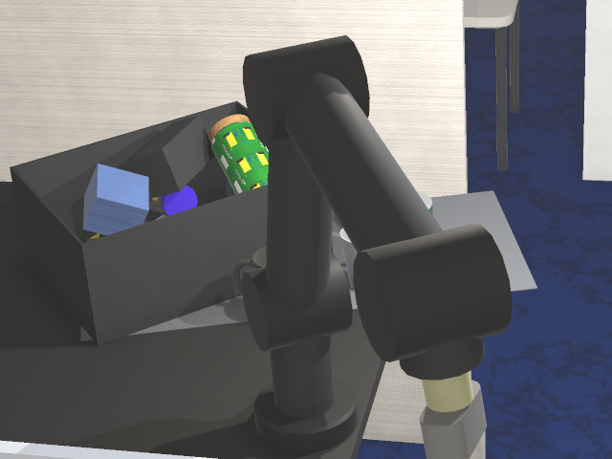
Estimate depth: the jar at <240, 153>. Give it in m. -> Roughly 2.42 meters.
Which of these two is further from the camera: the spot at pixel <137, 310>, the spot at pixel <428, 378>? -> The spot at pixel <137, 310>.
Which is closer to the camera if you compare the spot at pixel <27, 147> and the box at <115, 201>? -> The box at <115, 201> is closest.
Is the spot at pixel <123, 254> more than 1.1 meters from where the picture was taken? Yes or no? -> yes
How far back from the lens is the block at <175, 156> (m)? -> I'd say 2.39 meters.
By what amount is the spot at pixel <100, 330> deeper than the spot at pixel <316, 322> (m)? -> Something like 0.32 meters.
